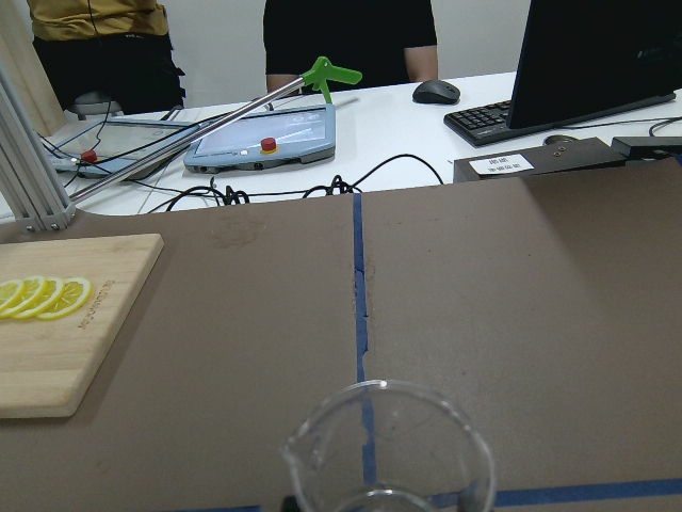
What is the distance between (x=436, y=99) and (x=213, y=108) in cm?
54.9

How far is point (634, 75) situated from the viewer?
2.167 feet

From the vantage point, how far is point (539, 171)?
0.70 metres

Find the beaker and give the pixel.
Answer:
(388, 449)

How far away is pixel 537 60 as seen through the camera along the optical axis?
1.946 feet

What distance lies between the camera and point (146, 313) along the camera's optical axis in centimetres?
49.4

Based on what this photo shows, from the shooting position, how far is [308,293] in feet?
1.61

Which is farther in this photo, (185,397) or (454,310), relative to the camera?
(454,310)

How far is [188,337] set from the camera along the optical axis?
18.14 inches

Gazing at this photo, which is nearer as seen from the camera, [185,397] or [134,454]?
[134,454]

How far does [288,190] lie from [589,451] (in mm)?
650

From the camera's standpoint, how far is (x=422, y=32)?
1310mm

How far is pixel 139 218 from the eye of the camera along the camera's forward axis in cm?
63.8

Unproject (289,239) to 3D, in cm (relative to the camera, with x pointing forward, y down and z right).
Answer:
(57.1, -1.7, -6.1)

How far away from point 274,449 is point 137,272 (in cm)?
26.3

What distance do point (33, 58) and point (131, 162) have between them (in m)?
0.49

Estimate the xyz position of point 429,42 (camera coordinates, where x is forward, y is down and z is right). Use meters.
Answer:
(1.325, -0.571, 0.236)

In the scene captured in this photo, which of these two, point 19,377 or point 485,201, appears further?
point 485,201
